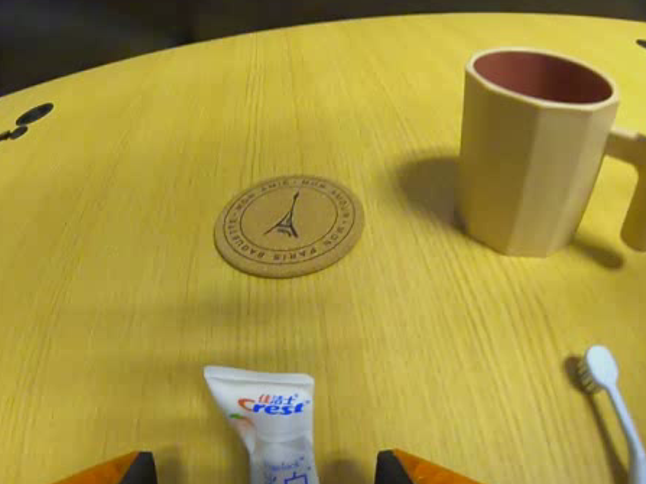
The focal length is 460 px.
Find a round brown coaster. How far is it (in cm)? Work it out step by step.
Location: (291, 226)
Opposite edges: (217, 226), (362, 226)
Apparent span = 362 - 217 = 145 px
Actual span ≈ 8.7 cm
Depth = focal length × actual span / apparent span = 460 × 8.7 / 145 = 27.6 cm
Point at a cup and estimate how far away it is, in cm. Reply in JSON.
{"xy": [541, 132], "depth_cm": 16.3}
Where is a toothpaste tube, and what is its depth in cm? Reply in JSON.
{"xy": [265, 402], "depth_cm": 17.2}
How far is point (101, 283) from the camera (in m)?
0.266
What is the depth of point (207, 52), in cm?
52.8
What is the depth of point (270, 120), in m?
0.369
